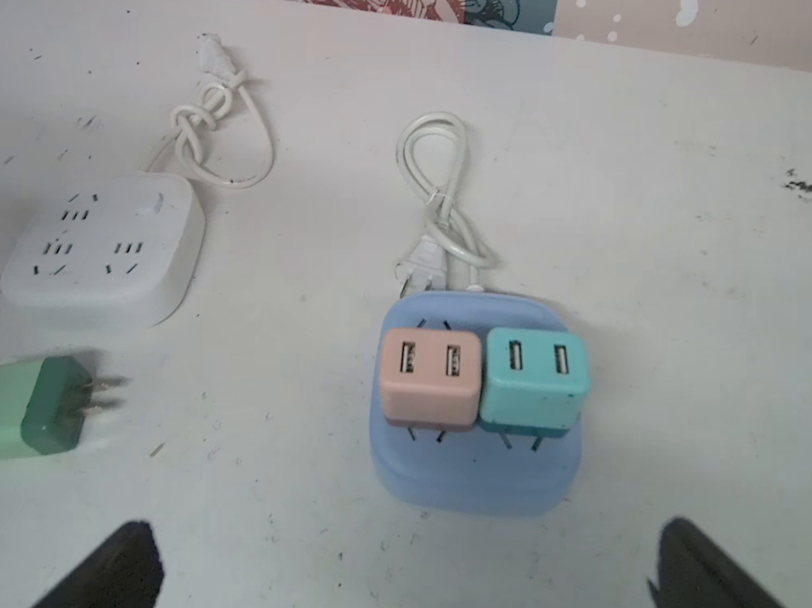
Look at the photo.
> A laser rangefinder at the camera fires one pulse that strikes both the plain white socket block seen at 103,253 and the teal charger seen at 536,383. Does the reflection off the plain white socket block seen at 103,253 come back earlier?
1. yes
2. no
2. no
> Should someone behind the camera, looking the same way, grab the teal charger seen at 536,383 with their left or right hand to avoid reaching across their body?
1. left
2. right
2. right
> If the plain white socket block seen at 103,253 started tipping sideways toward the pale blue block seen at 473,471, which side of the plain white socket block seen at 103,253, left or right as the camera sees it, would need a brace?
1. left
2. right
2. right
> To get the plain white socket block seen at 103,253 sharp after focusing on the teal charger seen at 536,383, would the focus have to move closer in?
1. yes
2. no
2. no
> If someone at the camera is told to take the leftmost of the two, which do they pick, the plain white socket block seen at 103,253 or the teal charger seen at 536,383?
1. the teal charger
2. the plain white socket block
2. the plain white socket block
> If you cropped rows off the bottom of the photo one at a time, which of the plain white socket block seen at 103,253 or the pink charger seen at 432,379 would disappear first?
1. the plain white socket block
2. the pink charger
2. the pink charger
